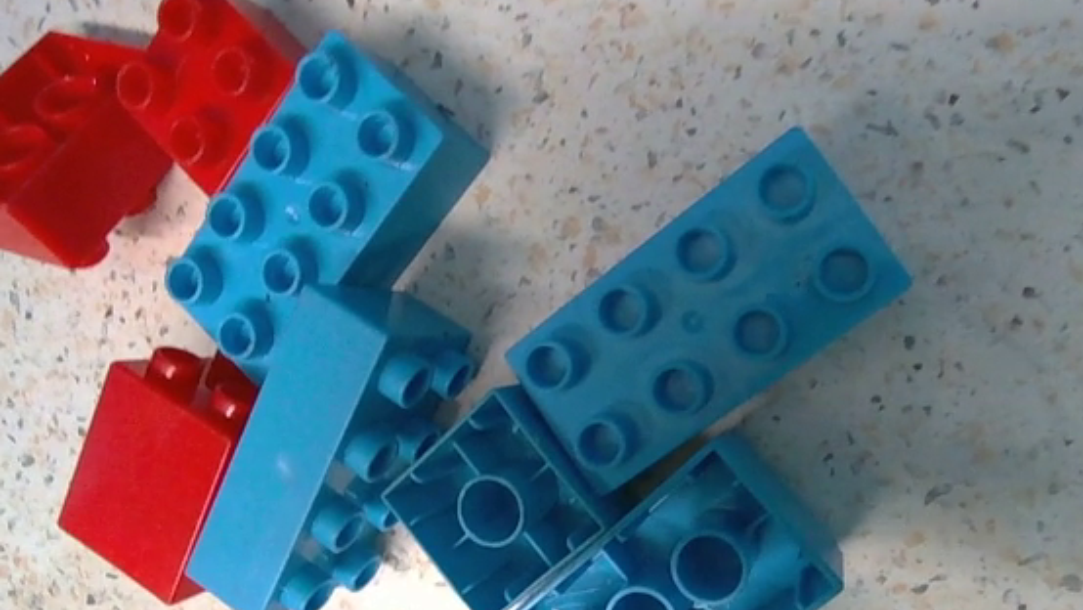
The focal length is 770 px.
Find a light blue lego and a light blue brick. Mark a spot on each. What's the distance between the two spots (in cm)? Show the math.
Light blue lego: at (718, 562), depth ~ 13.2 cm
Light blue brick: at (775, 262), depth ~ 12.3 cm
Difference in the image plane ~ 5.1 cm
Depth difference = 13.2 - 12.3 = 0.9 cm
Total distance = sqrt(difference in the image plane**2 + depth difference**2) = sqrt(5.1**2 + 0.9**2) = 5.2 cm
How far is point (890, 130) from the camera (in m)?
0.13
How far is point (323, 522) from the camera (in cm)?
14.2
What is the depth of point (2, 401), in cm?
19.8
